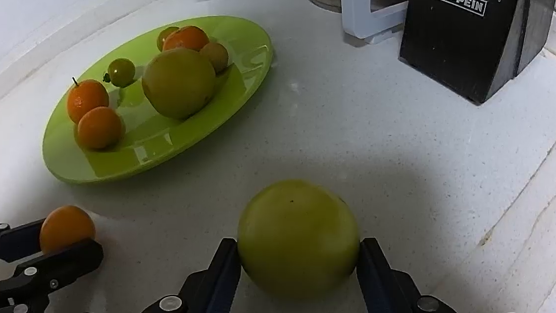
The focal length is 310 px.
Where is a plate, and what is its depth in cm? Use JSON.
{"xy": [152, 138], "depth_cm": 19.4}
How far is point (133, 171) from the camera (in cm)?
16.0
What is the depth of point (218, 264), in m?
0.098
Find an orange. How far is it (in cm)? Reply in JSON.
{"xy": [89, 93], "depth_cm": 20.4}
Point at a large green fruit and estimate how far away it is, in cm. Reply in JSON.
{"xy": [298, 241], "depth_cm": 9.9}
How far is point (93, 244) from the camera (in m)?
0.132
